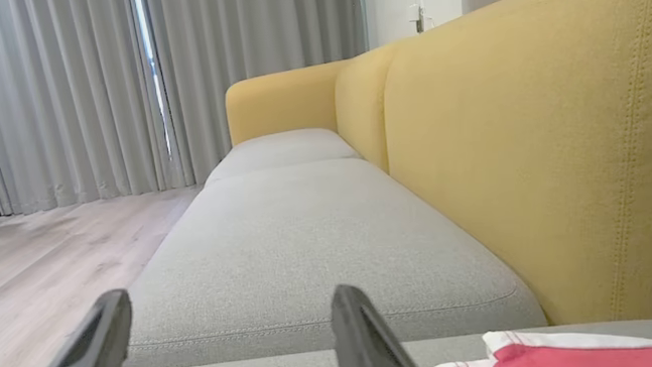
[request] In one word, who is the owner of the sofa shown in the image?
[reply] Indeterminable
[request] The spot at column 452, row 163 — depth?
[reply] 96.9cm from the camera.
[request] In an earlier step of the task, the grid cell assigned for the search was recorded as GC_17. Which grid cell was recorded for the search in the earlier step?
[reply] Grid cell GC_17
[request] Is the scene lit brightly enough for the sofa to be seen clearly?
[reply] Yes, the scene is well lit and the sofa is clearly visible.
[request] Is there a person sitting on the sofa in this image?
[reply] No, there is no person sitting on the sofa.
